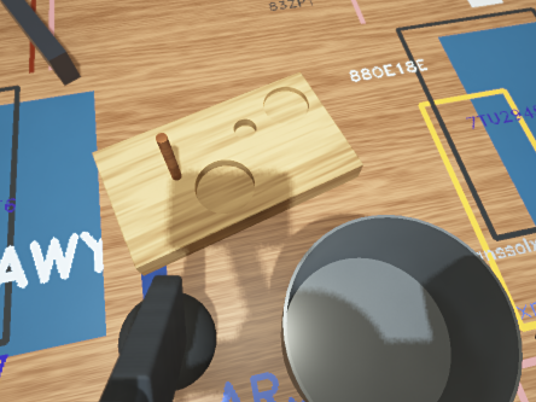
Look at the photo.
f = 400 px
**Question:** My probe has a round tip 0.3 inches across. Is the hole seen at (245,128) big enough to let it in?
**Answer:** yes

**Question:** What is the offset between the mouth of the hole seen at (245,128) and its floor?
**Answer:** 0.3 inches

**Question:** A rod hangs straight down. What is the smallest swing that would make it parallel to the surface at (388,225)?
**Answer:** 1°

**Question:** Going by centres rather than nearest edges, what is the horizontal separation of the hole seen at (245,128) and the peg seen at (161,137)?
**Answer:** 1.9 inches

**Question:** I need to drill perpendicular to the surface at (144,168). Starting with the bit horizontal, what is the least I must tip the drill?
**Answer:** 90°

